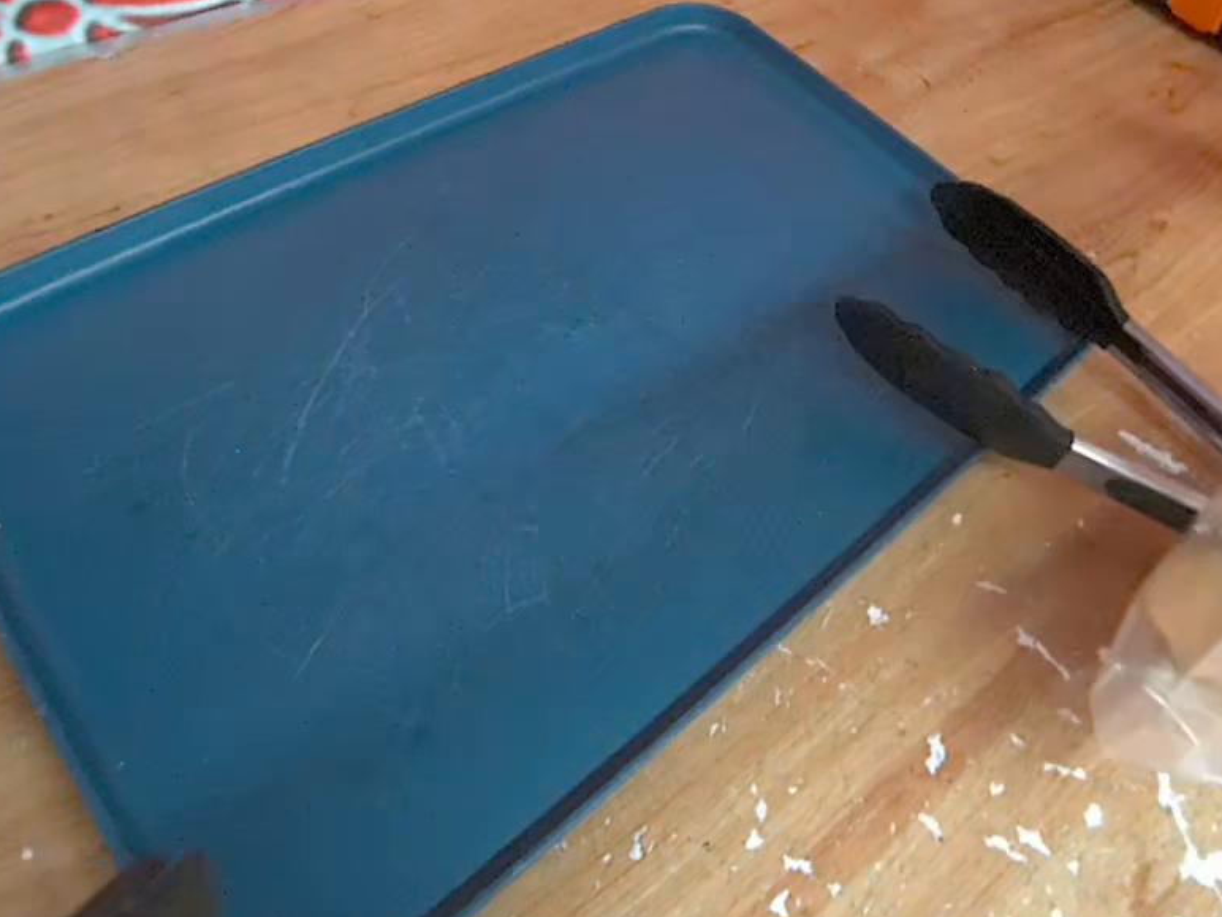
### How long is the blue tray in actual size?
386 millimeters

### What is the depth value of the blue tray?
358 millimeters

